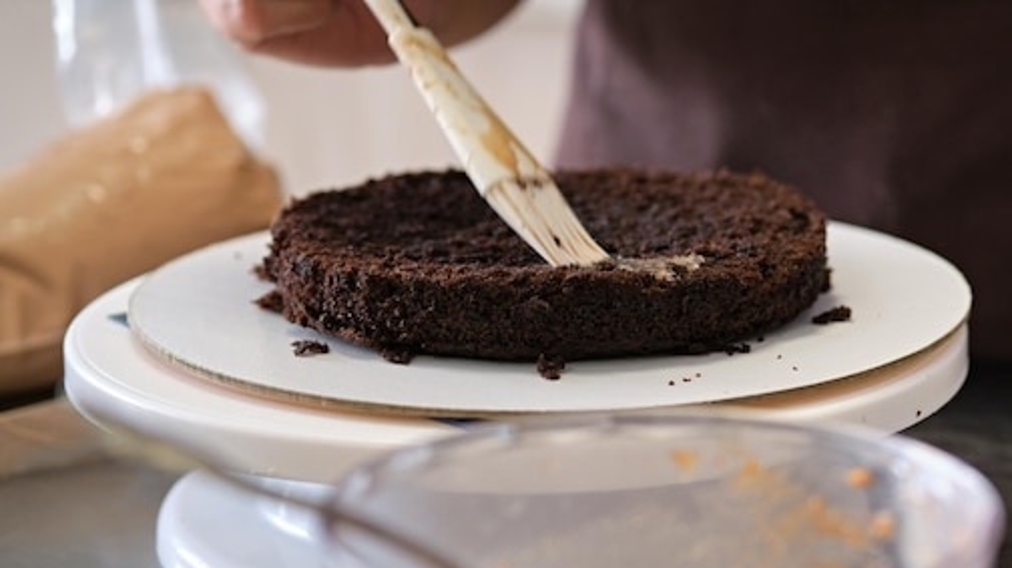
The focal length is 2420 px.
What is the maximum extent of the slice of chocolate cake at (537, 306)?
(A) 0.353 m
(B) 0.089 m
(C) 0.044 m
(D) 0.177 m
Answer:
(D) 0.177 m
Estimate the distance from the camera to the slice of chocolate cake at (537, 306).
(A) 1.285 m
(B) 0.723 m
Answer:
(B) 0.723 m
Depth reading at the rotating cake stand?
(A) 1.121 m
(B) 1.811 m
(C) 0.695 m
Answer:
(C) 0.695 m
